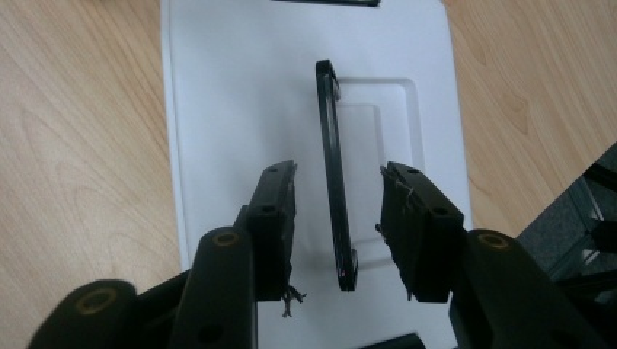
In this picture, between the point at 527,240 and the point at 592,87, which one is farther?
the point at 527,240

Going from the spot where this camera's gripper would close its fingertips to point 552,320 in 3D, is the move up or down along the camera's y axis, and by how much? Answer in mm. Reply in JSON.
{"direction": "down", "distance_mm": 17}

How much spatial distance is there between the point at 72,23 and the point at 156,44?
42mm

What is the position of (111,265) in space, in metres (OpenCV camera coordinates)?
(-0.106, 0.049, 0.169)

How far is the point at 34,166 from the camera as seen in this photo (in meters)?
0.161

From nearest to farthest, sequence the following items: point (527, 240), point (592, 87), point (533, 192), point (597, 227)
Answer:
point (533, 192)
point (592, 87)
point (527, 240)
point (597, 227)

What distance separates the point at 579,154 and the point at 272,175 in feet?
1.013

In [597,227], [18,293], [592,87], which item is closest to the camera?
[18,293]

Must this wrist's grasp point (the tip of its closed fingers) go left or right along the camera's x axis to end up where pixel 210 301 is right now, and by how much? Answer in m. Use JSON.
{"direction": "left", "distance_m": 0.026}

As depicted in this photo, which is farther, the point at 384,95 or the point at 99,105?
the point at 384,95

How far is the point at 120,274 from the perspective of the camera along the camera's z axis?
16.9 centimetres

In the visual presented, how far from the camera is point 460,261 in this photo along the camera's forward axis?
7.0 cm

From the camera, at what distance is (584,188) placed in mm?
1113

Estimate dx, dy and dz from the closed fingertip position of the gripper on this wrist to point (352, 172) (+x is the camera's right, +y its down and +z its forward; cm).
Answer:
(1.8, -0.8, 7.6)

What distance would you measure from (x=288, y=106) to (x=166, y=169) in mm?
78

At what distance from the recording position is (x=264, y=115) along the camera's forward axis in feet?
0.552

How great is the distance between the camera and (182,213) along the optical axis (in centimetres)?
16.1

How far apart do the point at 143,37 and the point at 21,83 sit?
64 millimetres

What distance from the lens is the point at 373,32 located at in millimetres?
190

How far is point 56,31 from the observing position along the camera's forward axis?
0.166m

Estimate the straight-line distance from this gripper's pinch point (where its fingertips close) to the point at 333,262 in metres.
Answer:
0.077

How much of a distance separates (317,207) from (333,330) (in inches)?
2.73

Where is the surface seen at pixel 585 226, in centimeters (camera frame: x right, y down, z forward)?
(99.9, 18.8, 112.9)

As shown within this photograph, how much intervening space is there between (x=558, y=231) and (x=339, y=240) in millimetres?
1293

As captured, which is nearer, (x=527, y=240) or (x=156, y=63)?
(x=156, y=63)

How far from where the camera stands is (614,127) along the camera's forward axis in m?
0.291

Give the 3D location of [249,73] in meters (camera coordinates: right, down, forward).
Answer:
(-0.031, -0.053, 0.167)
